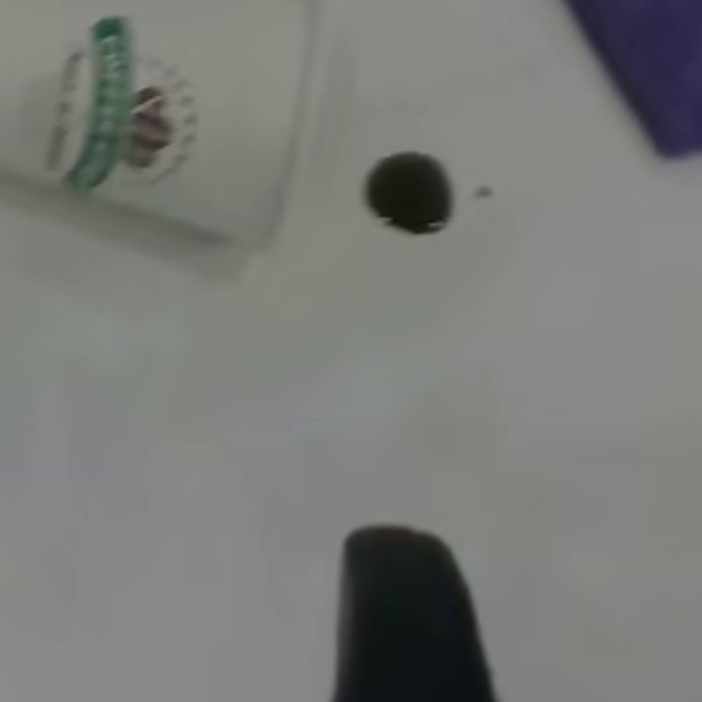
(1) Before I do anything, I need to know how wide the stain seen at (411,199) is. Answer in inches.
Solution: about 1.2 in
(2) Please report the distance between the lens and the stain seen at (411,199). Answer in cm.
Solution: about 58.8 cm
